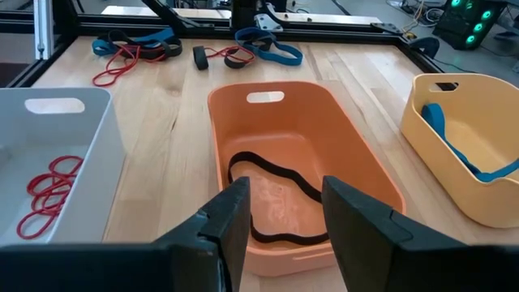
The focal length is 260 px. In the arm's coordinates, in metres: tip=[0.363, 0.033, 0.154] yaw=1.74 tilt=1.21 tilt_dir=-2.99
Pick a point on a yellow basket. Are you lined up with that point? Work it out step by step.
Yellow basket: at (480, 105)
Where the gripper would land if lowered straight down: below the picture
Offset right in the picture: about 0.318 m
Offset up in the picture: about 0.256 m
Picture right, in the arm's axes = (cos(yaw), sin(yaw)) = (cos(1.74), sin(1.74)) = (-0.168, 0.986)
Picture up, in the arm's axes = (-sin(yaw), cos(yaw)) = (-0.986, -0.168)
Move = offset right * picture right + offset up * picture up = 0.318 * (-0.168, 0.986) + 0.256 * (-0.986, -0.168) = (-0.306, 0.271) m
Goal = tip + move = (0.363, 0.033) + (-0.306, 0.271) = (0.057, 0.304) m
Length of the move = sqrt((-0.306)^2 + 0.271^2) = 0.409 m
Lined up (within 0.02 m)? 0.409 >= 0.02, so no
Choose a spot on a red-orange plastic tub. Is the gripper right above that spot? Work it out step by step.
Red-orange plastic tub: at (296, 130)
Where the gripper would land if lowered straight down: below the picture
Offset right in the picture: about 0.046 m
Offset up in the picture: about 0.211 m
Picture right, in the arm's axes = (cos(yaw), sin(yaw)) = (cos(1.74), sin(1.74)) = (-0.168, 0.986)
Picture up, in the arm's axes = (-sin(yaw), cos(yaw)) = (-0.986, -0.168)
Move = offset right * picture right + offset up * picture up = 0.046 * (-0.168, 0.986) + 0.211 * (-0.986, -0.168) = (-0.216, 0.010) m
Goal = tip + move = (0.363, 0.033) + (-0.216, 0.010) = (0.147, 0.043) m
Length of the move = sqrt((-0.216)^2 + 0.010^2) = 0.216 m
Lined up (within 0.02 m)? 0.216 >= 0.02, so no
